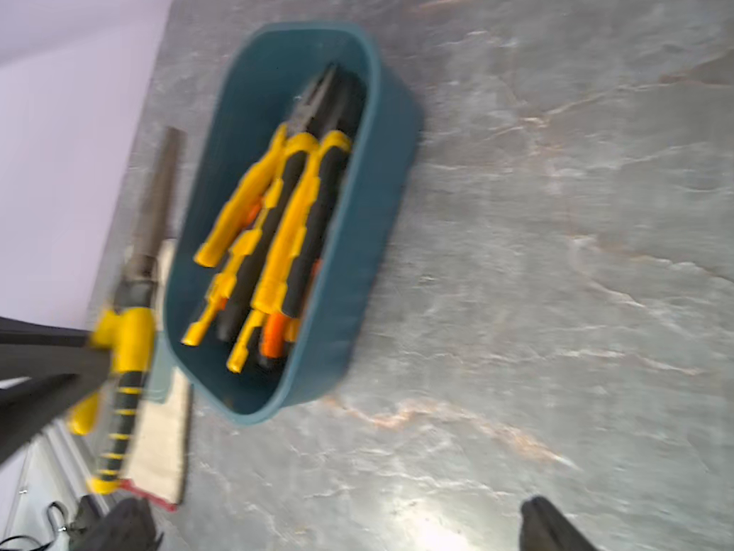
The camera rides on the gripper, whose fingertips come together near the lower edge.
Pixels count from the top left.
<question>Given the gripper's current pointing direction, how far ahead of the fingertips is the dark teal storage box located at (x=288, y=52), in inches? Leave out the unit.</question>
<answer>12.5</answer>
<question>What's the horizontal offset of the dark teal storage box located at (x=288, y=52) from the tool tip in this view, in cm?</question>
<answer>left: 3.1</answer>
